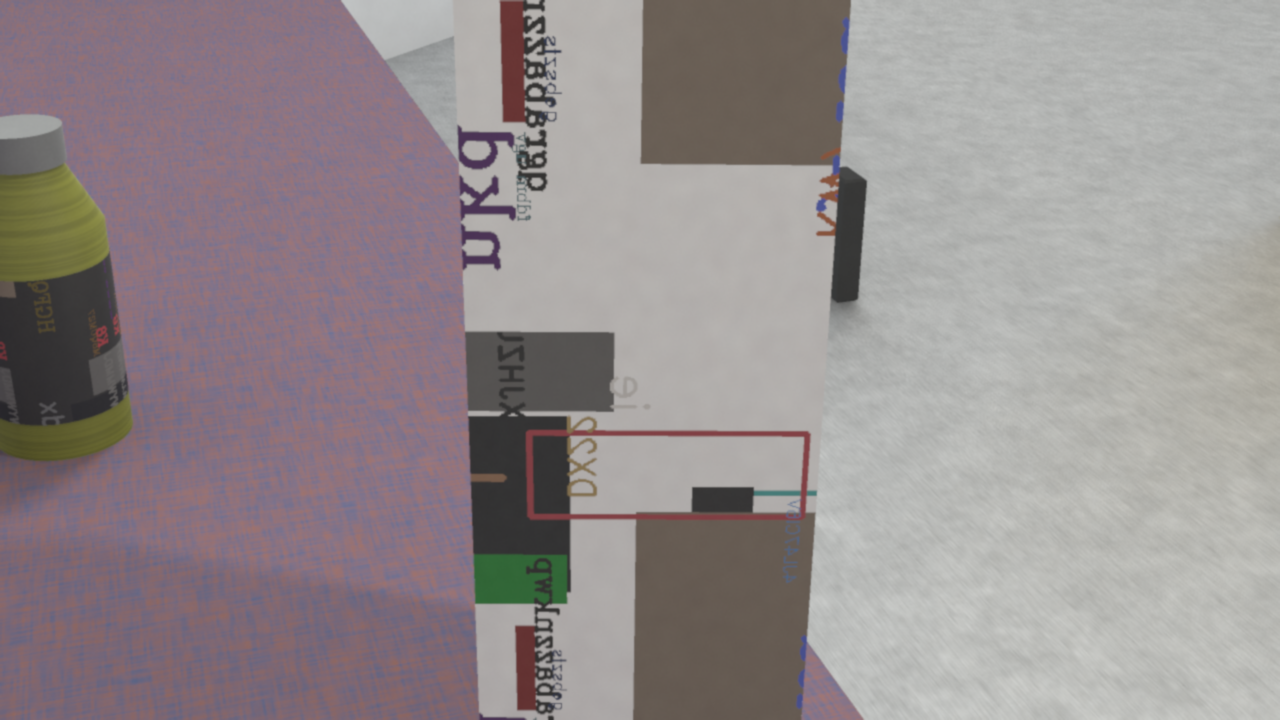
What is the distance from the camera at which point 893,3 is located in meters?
4.71

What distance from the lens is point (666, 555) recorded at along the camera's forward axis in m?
0.26

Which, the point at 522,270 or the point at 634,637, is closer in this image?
the point at 522,270

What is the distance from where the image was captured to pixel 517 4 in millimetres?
218

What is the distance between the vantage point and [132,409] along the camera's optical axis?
24.67 inches

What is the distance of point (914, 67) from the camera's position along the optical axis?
4.02m

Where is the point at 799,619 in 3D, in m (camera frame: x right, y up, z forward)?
(0.026, -0.043, 0.262)

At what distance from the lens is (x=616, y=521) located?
0.25 meters

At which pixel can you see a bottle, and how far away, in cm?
[55,305], 56.4 cm

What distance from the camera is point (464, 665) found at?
18.73 inches

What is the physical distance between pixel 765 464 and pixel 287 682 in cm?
26.3

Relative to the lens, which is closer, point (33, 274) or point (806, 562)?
point (806, 562)

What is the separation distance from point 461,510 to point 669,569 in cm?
31.0

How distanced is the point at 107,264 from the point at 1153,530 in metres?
1.64

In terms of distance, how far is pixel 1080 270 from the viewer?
2.76 meters

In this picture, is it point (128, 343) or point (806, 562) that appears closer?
point (806, 562)

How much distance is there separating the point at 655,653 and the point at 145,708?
9.66 inches

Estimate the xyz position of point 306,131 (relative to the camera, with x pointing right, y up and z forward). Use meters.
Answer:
(-0.205, 0.140, 0.970)
